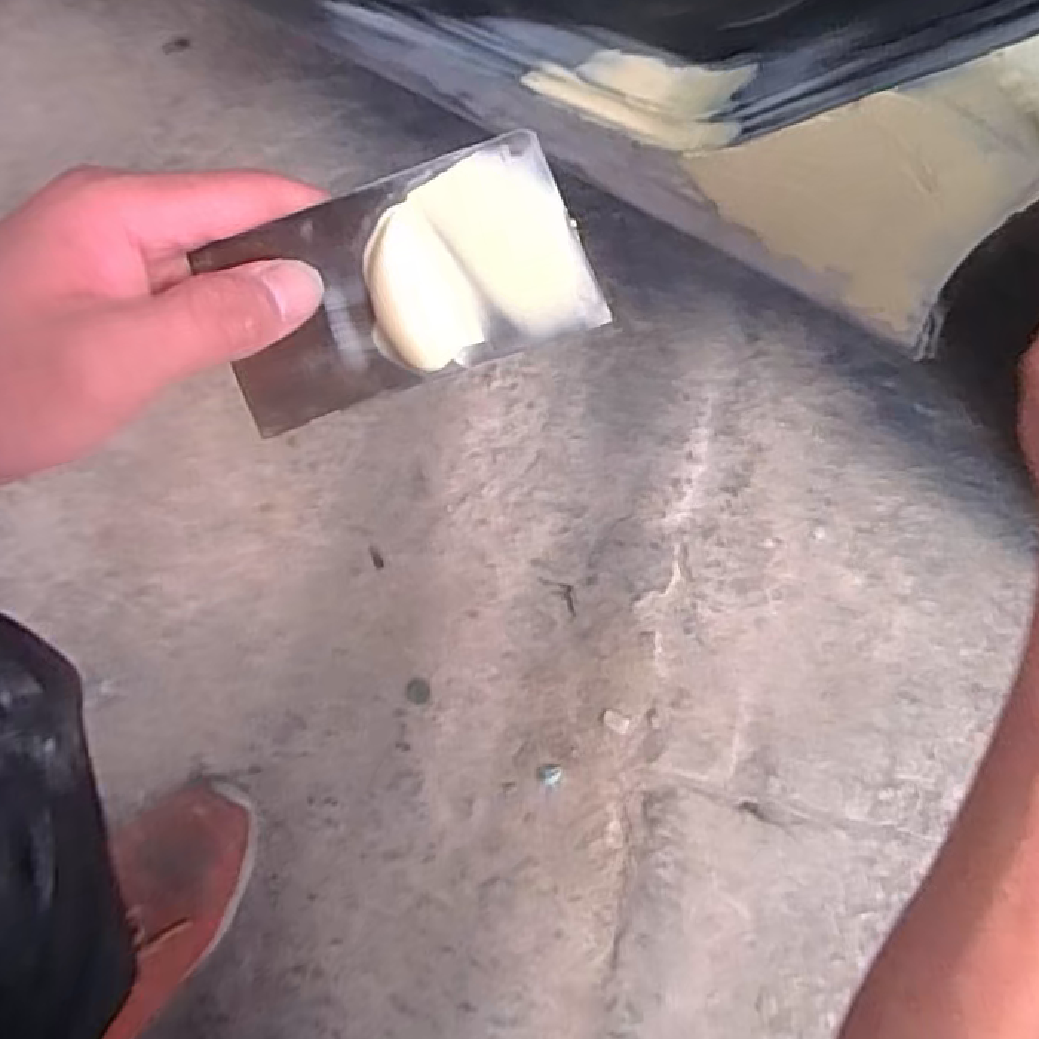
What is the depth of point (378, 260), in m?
0.28
